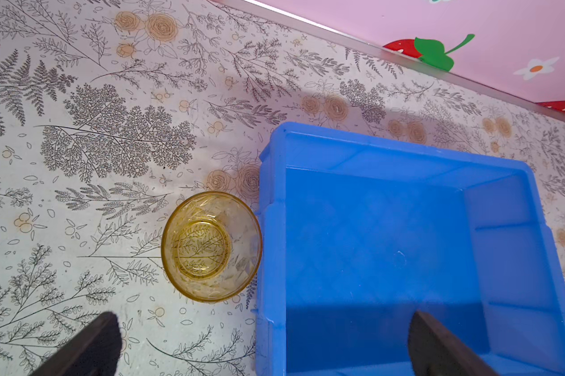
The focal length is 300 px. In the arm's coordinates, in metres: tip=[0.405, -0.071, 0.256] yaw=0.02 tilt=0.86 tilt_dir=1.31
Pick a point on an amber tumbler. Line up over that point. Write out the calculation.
Amber tumbler: pixel (211, 245)
Spot straight below the gripper: (200, 298)
Offset right in the image ≈ 0.019 m
Offset up in the image ≈ 0.045 m
Image right, in the arm's axes = (cos(yaw), sin(yaw)) = (cos(0.02), sin(0.02)) = (1.000, 0.020)
Image up, in the arm's axes = (-sin(yaw), cos(yaw)) = (-0.020, 1.000)
Move = offset right · image right + offset up · image up = 0.019 · (1.000, 0.020) + 0.045 · (-0.020, 1.000) = (0.018, 0.045) m
New position = tip + move = (0.405, -0.071) + (0.018, 0.045) = (0.423, -0.026) m
Distance to move = √(0.018² + 0.045²) = 0.048 m
Already lined up (within 0.02 m)? 0.048 ≥ 0.02, so no
